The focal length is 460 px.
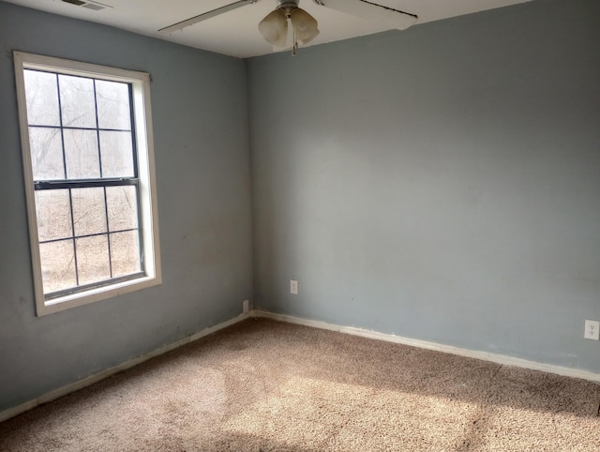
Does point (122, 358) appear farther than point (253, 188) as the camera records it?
No

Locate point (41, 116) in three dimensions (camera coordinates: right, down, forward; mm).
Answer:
(-1512, -639, 2682)

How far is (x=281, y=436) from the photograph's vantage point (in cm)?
230

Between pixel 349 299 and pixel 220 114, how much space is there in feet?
5.96

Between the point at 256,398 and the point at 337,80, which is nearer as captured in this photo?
the point at 256,398

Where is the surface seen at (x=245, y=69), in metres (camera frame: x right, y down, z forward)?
(-0.47, -1.34, 3.93)

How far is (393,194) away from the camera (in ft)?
11.0

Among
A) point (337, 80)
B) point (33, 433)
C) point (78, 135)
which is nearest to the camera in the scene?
point (33, 433)

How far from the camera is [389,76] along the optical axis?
3275 mm

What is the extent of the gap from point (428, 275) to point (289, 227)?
1.23 meters

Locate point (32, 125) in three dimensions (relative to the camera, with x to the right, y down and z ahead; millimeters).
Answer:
(-1540, -580, 2637)

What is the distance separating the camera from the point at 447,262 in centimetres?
320

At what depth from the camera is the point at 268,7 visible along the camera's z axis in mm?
2629

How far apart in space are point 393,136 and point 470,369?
1.67 m

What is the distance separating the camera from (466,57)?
9.77ft

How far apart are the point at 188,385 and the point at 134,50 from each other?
222 cm

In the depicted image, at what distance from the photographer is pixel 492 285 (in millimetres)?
3049

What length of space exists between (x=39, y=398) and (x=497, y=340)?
287cm

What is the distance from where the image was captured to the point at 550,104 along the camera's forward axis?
275 cm

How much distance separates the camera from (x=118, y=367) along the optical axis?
3.08 metres

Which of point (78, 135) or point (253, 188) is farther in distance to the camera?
point (253, 188)

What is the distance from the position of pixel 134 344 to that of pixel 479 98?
2844 mm

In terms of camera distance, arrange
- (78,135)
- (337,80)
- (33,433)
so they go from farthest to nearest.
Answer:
1. (337,80)
2. (78,135)
3. (33,433)
